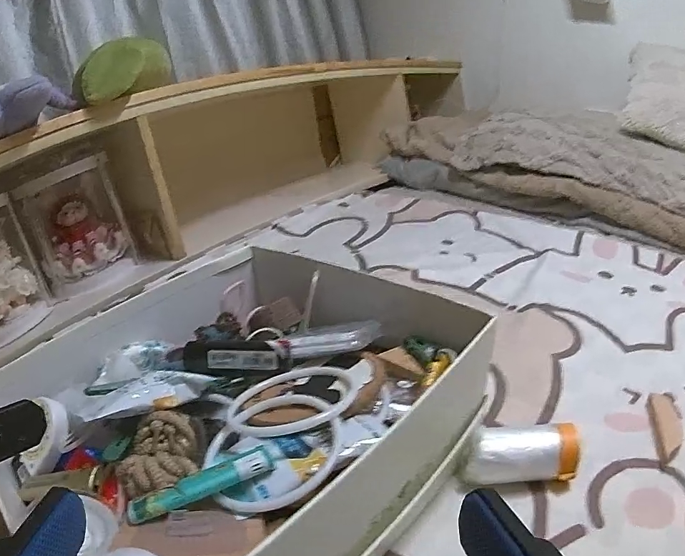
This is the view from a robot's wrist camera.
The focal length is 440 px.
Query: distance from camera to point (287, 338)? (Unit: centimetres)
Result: From the lens, point (287, 338) is about 31.3 centimetres away.
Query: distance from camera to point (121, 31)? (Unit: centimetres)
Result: From the lens, point (121, 31) is about 79.0 centimetres away.
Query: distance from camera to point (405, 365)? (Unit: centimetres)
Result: From the lens, point (405, 365) is about 31.5 centimetres away.
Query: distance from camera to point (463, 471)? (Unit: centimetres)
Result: From the lens, point (463, 471) is about 28.7 centimetres away.
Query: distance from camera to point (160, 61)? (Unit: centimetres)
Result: From the lens, point (160, 61) is about 58.3 centimetres away.
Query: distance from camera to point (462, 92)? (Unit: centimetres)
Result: From the lens, point (462, 92) is about 128.6 centimetres away.
